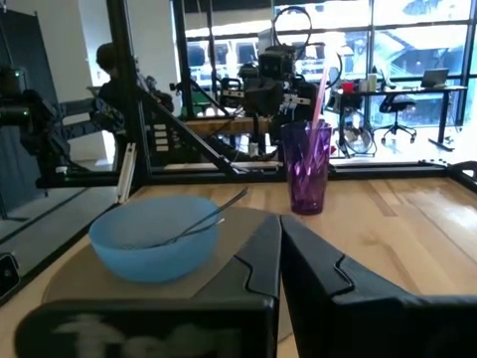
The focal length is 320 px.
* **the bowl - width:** 14.7 centimetres.
